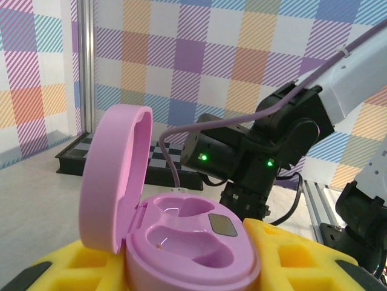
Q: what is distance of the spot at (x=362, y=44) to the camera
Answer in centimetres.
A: 26.7 centimetres
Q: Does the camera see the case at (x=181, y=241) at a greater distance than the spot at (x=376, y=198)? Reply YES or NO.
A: NO
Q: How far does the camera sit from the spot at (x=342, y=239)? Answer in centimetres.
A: 40.9 centimetres
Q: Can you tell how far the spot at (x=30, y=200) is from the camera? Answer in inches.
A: 18.2 inches
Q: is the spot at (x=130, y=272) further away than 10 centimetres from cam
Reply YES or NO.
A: NO
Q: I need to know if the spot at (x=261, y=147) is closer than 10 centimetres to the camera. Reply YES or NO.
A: NO
